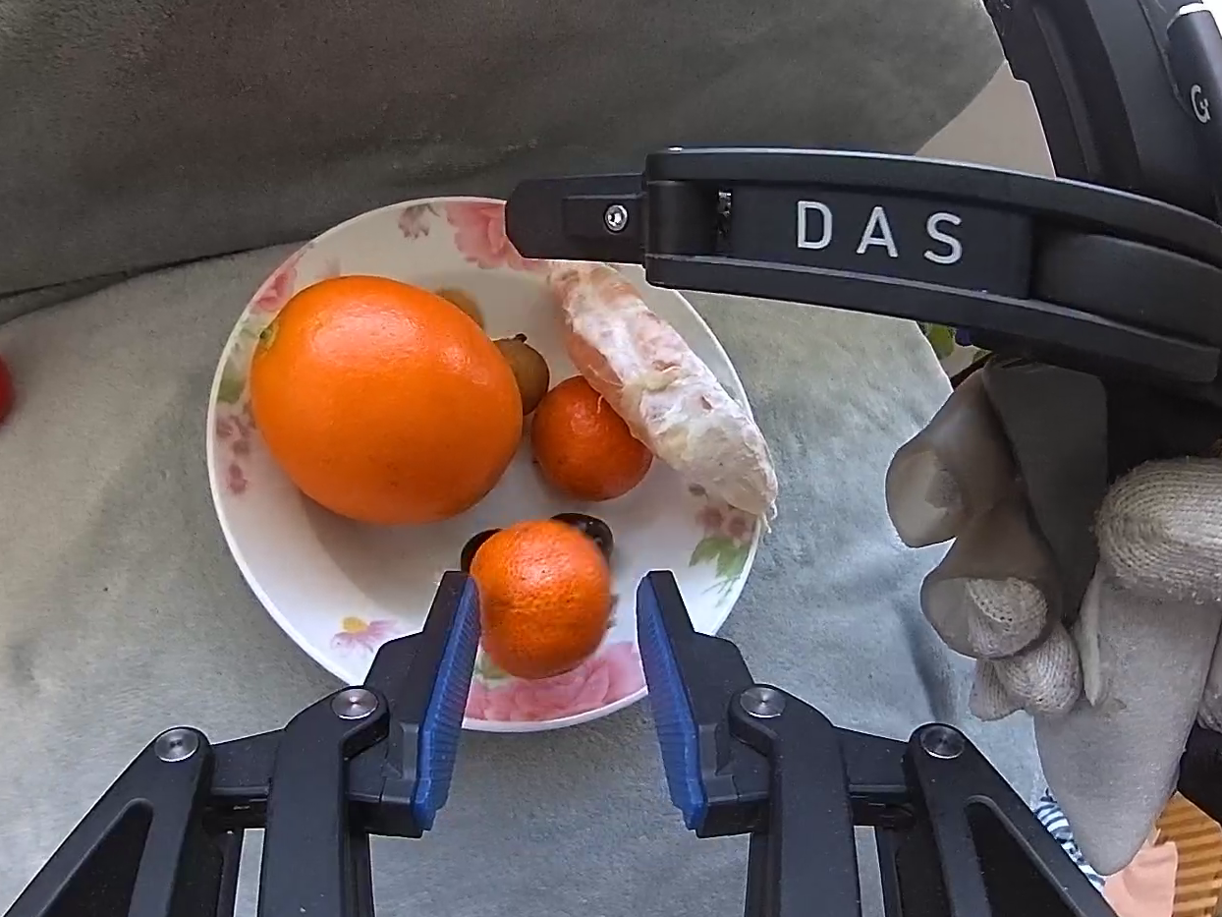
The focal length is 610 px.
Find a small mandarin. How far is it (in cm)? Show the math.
Position in the image: (590, 439)
Edges: (542, 402), (622, 495)
Size in pixels = sqrt((622 - 542)^2 + (495 - 402)^2) = 123 px
Physical size: about 3.9 cm
Depth = focal length * physical size / size in pixels = 610 * 3.9 / 123 = 19.3 cm
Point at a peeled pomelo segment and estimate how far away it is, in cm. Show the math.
Position in the image: (669, 390)
Edges: (625, 421), (695, 353)
Size in pixels = sqrt((695 - 625)^2 + (421 - 353)^2) = 98 px
Physical size: about 2.8 cm
Depth = focal length * physical size / size in pixels = 610 * 2.8 / 98 = 17.4 cm
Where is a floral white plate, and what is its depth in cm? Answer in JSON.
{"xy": [296, 567], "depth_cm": 14.8}
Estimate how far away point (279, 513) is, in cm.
15.4
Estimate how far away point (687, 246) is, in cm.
7.6
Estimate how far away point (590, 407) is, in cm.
18.4
